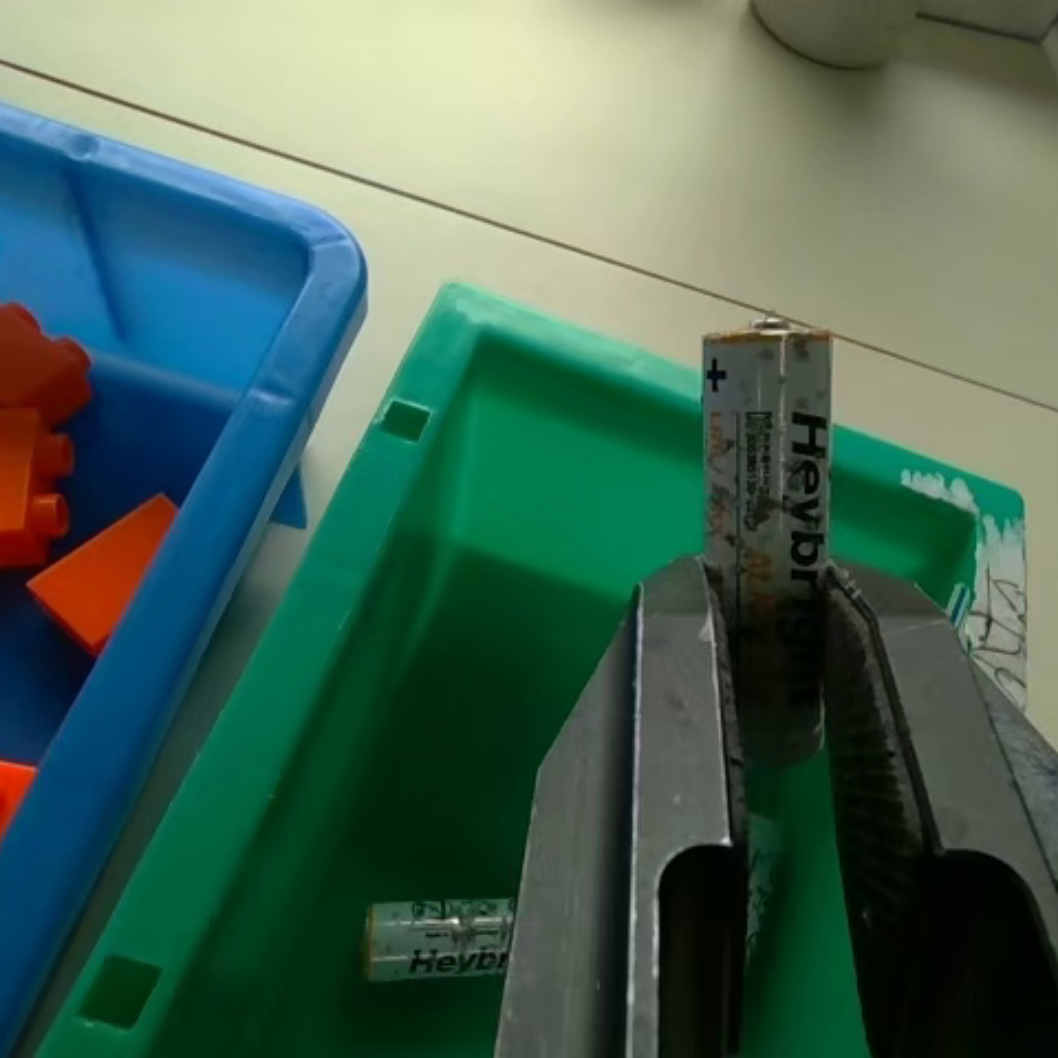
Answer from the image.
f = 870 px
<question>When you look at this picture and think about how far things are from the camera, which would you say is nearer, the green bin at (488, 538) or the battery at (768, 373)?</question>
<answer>the battery</answer>
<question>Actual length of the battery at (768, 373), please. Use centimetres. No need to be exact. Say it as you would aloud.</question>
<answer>five centimetres</answer>
